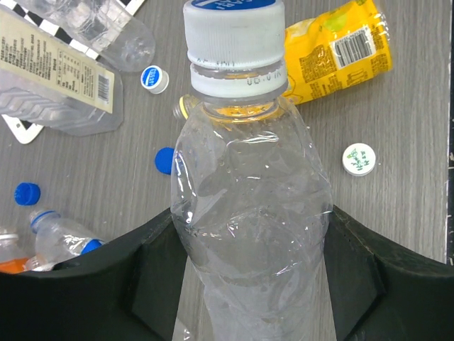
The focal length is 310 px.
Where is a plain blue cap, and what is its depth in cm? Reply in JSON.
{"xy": [26, 195], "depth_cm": 39.8}
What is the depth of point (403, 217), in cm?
27.4
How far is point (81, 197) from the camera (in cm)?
38.4
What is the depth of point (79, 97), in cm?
31.7
